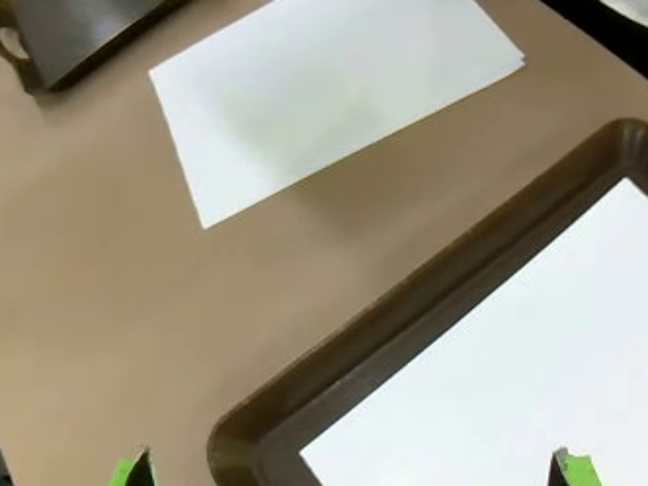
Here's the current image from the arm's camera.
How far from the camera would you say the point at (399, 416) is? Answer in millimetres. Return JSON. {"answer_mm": 446}
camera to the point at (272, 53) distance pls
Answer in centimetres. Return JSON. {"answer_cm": 64.0}
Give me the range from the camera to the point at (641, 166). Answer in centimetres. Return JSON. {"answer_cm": 47.0}
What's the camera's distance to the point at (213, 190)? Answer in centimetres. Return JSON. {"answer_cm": 58.7}
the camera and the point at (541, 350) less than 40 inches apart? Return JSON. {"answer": true}
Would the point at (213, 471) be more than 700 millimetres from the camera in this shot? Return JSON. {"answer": false}
